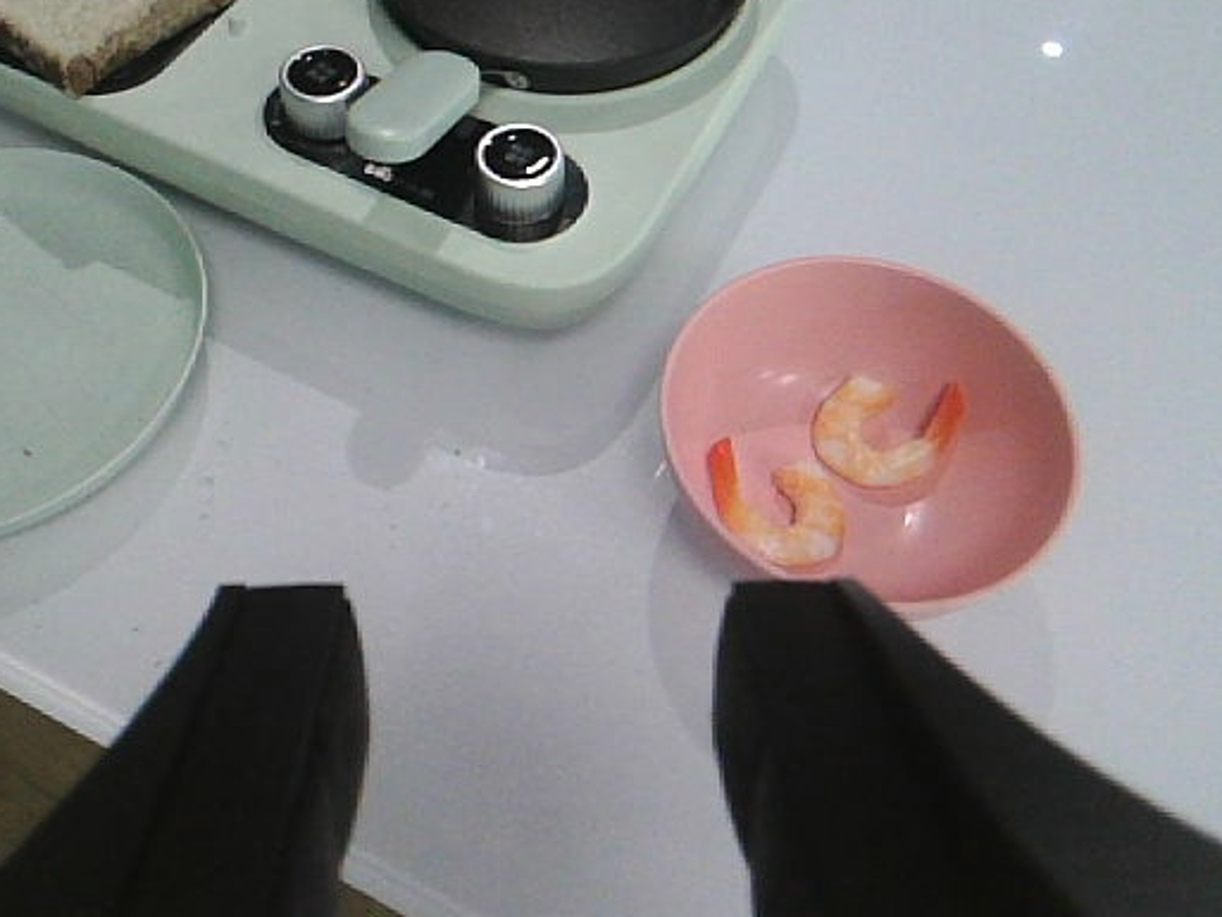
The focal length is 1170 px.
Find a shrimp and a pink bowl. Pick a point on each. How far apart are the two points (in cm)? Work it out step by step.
Shrimp: at (813, 539), depth ≈ 40.9 cm
Pink bowl: at (753, 360), depth ≈ 42.9 cm
Difference in the image plane ≈ 6.4 cm
Depth difference = 42.9 - 40.9 = 2.0 cm
Total distance = √(difference in the image plane² + depth difference²) = √(6.4² + 2.0²) = 6.7 cm
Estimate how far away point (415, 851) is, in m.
0.364
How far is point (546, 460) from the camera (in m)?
0.441
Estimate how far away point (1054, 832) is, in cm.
7.2
